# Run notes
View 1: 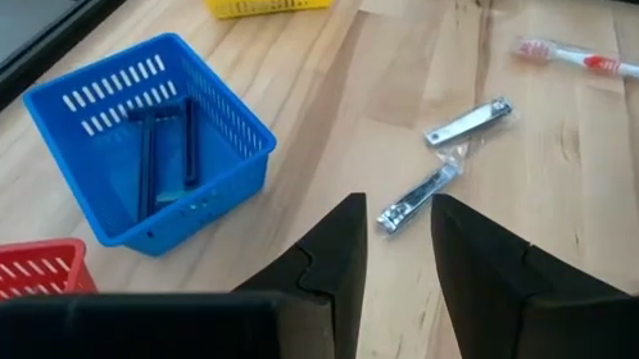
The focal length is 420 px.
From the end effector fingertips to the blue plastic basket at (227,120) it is 23.6 centimeters.
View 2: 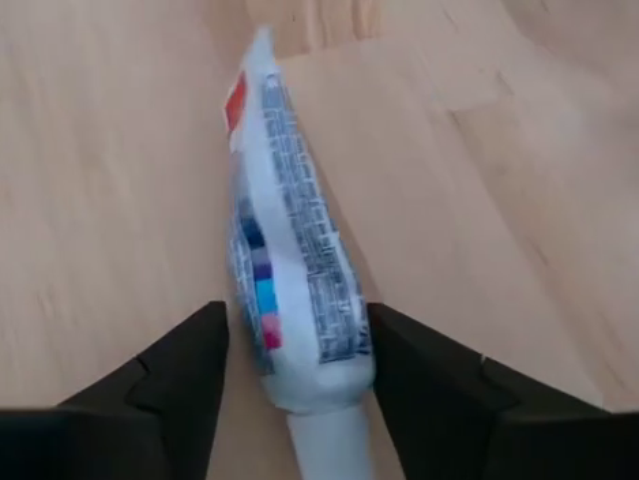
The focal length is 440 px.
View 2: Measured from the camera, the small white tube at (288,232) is 8.9 centimeters away.
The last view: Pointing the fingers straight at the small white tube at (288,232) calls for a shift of 0.4 centimeters left and 2.8 centimeters up.
